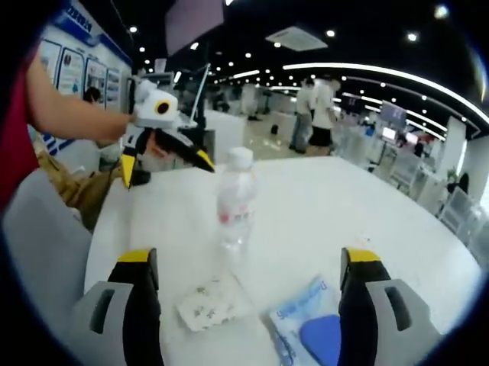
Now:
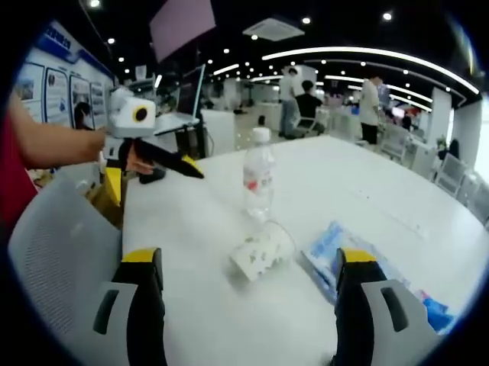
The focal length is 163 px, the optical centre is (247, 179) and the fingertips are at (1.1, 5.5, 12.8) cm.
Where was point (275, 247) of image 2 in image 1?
[227, 306]
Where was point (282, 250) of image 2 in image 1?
[235, 311]
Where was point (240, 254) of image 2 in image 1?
[185, 305]
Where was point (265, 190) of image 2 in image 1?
[240, 225]
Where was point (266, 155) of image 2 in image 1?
[244, 185]
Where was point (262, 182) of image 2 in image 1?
[235, 217]
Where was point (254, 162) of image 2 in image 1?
[228, 192]
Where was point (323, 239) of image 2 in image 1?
[298, 300]
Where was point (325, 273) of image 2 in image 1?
[287, 339]
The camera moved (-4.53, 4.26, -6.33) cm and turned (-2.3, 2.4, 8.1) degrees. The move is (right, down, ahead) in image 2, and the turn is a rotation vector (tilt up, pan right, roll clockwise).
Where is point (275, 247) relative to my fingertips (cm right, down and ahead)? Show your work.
Match in image 1: (227, 306)
Lens distortion: too large to triangulate
Depth ≈ 20.2 cm
Right of the camera ≈ 3.7 cm
Down from the camera ≈ 9.0 cm
Offset = (right, down, depth) − fingertips = (3.7, 9.0, 20.2) − (1.1, 5.5, 12.8) = (2.6, 3.5, 7.4) cm
Would the fingertips close on that exact spot? no
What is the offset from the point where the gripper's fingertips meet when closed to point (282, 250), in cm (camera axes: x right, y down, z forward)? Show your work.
Match in image 1: (235, 311)
Lens distortion: too large to triangulate
Depth ≈ 20.2 cm
Right of the camera ≈ 4.7 cm
Down from the camera ≈ 9.6 cm
Offset = (right, down, depth) − fingertips = (4.7, 9.6, 20.2) − (1.1, 5.5, 12.8) = (3.6, 4.1, 7.4) cm
Would the fingertips close on that exact spot? no
